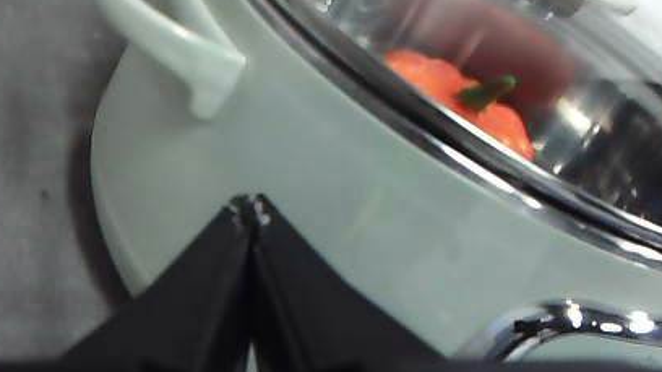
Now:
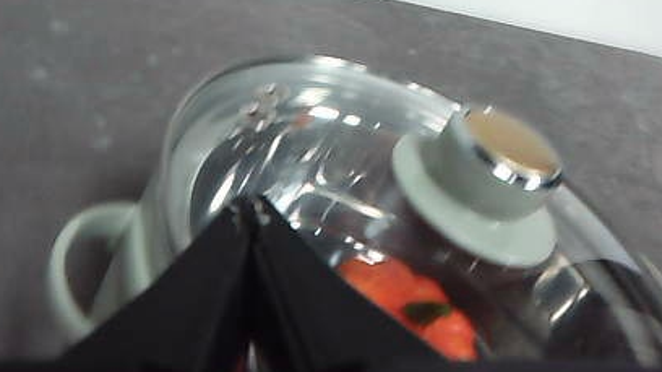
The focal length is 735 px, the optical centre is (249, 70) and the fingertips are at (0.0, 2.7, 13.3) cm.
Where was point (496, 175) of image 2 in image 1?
out of view
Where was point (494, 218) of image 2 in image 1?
out of view
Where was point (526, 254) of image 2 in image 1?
out of view
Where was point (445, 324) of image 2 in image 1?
[496, 111]
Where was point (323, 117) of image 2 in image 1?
out of view
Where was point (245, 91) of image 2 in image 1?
out of view
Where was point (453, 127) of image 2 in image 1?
out of view
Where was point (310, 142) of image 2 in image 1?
out of view
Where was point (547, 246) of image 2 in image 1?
out of view
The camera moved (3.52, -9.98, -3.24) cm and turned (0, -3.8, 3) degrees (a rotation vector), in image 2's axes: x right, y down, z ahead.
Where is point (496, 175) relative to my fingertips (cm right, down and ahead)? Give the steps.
Same point in image 1: out of view, so can't triangulate
Depth by eye ~ 26.5 cm
Right of the camera = (x - centre x) * depth / focal length = (496 - 249) * 26.5 / 735 = 8.9 cm
Down from the camera = (y - centre y) * depth / focal length = (175 - 70) * 26.5 / 735 = 3.8 cm
From the fingertips = (right, down, depth) - fingertips = (8.9, 3.8, 26.5) - (0.0, 2.7, 13.3) = (8.9, 1.1, 13.2) cm
Would the fingertips close on that exact spot? no
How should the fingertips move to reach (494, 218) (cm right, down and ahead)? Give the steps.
Same point in image 1: out of view, so can't triangulate
Depth by eye ~ 27.2 cm
Right of the camera = (x - centre x) * depth / focal length = (494 - 249) * 27.2 / 735 = 9.1 cm
Down from the camera = (y - centre y) * depth / focal length = (218 - 70) * 27.2 / 735 = 5.5 cm
From the fingertips = (right, down, depth) - fingertips = (9.1, 5.5, 27.2) - (0.0, 2.7, 13.3) = (9.1, 2.8, 13.9) cm
Would the fingertips close on that exact spot? no
